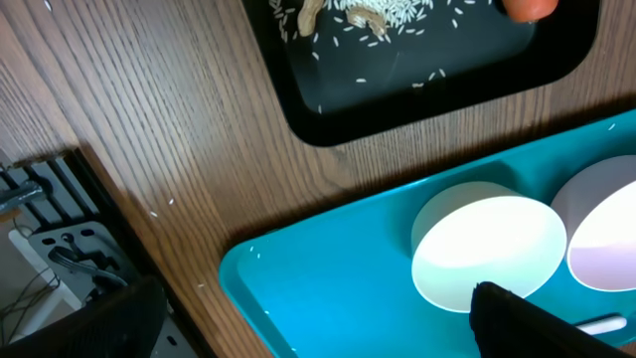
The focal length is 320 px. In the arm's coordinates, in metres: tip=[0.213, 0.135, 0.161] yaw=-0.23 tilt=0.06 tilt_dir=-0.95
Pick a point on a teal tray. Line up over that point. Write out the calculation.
Teal tray: at (316, 282)
Spot straight below the gripper: (309, 128)
Offset right in the image: about 0.008 m
Offset up in the image: about -0.174 m
Image right, in the arm's axes = (cos(yaw), sin(yaw)) = (cos(-0.23), sin(-0.23)) = (0.974, -0.228)
Image up, in the arm's axes = (-sin(yaw), cos(yaw)) = (0.228, 0.974)
Move = offset right * image right + offset up * image up = 0.008 * (0.974, -0.228) + (-0.174) * (0.228, 0.974) = (-0.032, -0.171) m
Goal = tip + move = (0.213, 0.135) + (-0.032, -0.171) = (0.181, -0.036) m
Distance to move = sqrt((-0.032)^2 + (-0.171)^2) = 0.174 m
Lined up before the move (within 0.02 m)? 0.174 >= 0.02, so no
